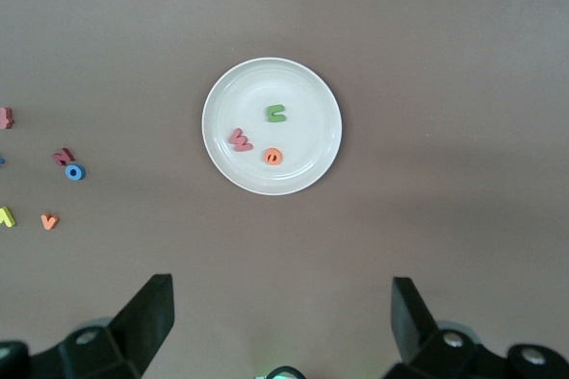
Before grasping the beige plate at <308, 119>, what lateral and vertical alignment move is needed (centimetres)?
1.2 cm to the right, 5.9 cm up.
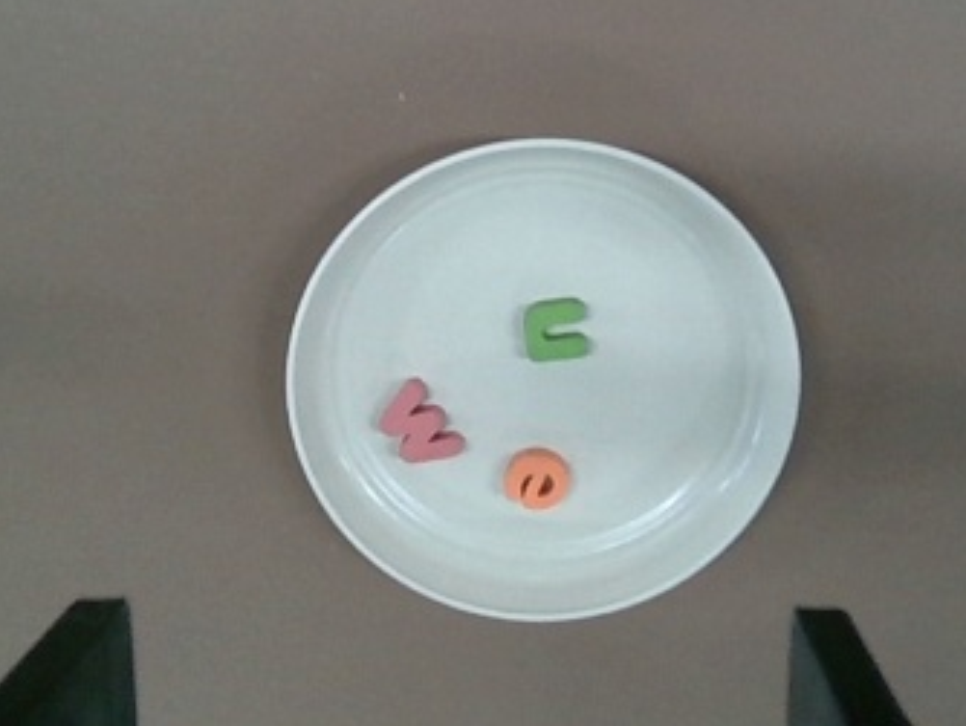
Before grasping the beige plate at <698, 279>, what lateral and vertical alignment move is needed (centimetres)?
7.3 cm to the right, 0.6 cm up.
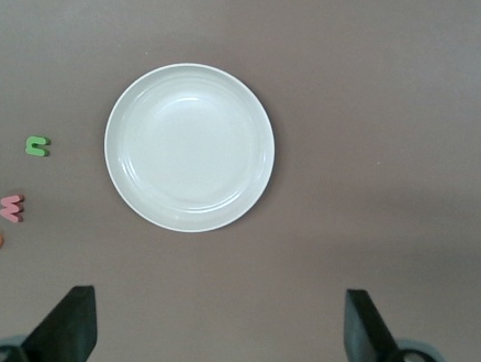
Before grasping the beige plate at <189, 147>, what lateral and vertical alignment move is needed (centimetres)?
6.1 cm to the left, 1.4 cm up.
